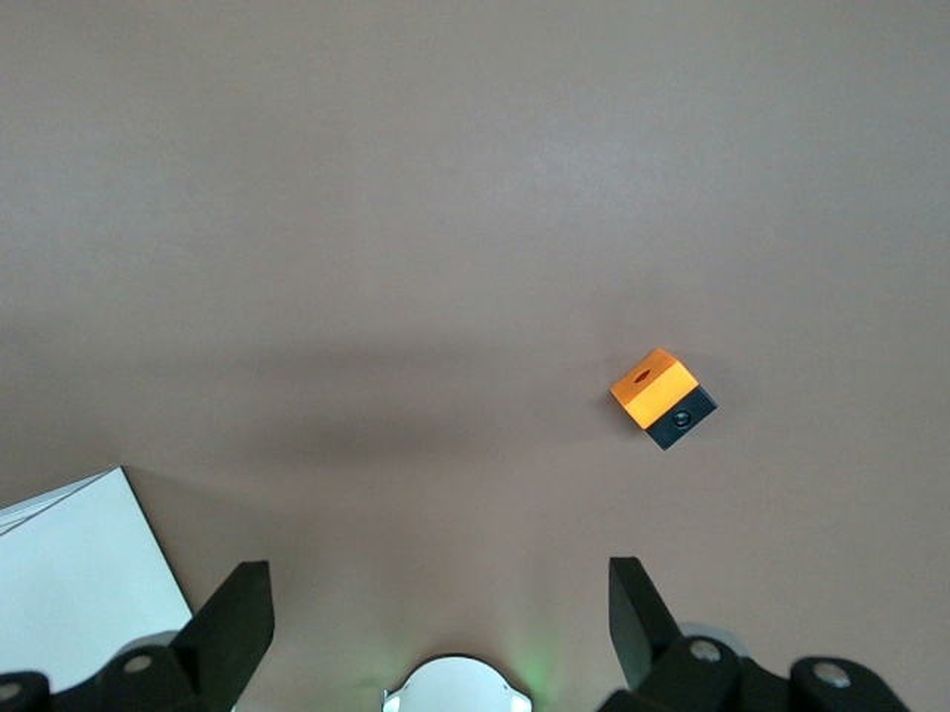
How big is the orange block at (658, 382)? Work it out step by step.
Real size ≈ 7.1 cm
Edge pixels: (626, 410), (681, 363)
Size in pixels = √((681 - 626)² + (410 - 363)²) = 72 px
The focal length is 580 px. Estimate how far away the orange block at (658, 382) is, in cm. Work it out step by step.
Distance = focal length × real size / size in pixels = 580 × 7.1 / 72 = 57.2 cm
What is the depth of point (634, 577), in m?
0.134
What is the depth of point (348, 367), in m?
0.648
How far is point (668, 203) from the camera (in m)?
0.602
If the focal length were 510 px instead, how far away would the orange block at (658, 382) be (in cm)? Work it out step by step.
Distance = focal length × real size / size in pixels = 510 × 7.1 / 72 = 50.3 cm
